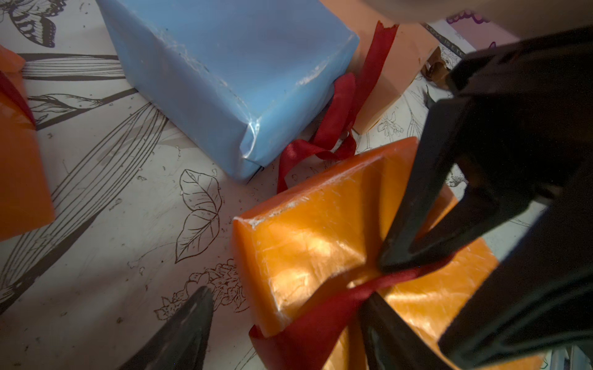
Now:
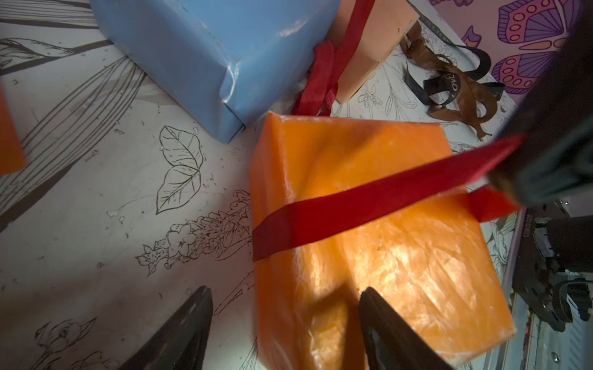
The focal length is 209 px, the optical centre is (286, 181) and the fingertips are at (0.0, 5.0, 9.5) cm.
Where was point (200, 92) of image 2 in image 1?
[220, 141]
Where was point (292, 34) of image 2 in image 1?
[311, 81]
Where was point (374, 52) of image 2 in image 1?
[394, 86]
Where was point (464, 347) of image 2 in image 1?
out of view
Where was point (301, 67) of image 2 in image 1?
[321, 104]
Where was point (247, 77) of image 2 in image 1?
[267, 130]
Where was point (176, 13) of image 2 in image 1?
[198, 74]
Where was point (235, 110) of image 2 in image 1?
[255, 160]
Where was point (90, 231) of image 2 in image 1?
[111, 284]
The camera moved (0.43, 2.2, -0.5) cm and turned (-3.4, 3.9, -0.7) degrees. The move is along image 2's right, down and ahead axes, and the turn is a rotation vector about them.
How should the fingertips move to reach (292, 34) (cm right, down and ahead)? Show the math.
Match in image 1: (311, 81)
Lens distortion: small, but non-square pixels can throw off triangulation
Depth by eye: about 13.8 cm
Right of the camera: about 0.4 cm
Down from the camera: about -9.1 cm
Offset = (right, down, depth) - fingertips = (0.4, -9.1, 13.8) - (0.0, 5.0, 9.5) = (0.4, -14.1, 4.3) cm
Would the fingertips close on that exact spot? no
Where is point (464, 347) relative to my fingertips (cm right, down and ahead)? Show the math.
Match in image 1: out of view, so can't triangulate
Depth by eye: about 10.3 cm
Right of the camera: about 8.8 cm
Down from the camera: about 7.7 cm
Offset = (right, down, depth) - fingertips = (8.8, 7.7, 10.3) - (0.0, 5.0, 9.5) = (8.8, 2.7, 0.8) cm
Would the fingertips close on that exact spot? no
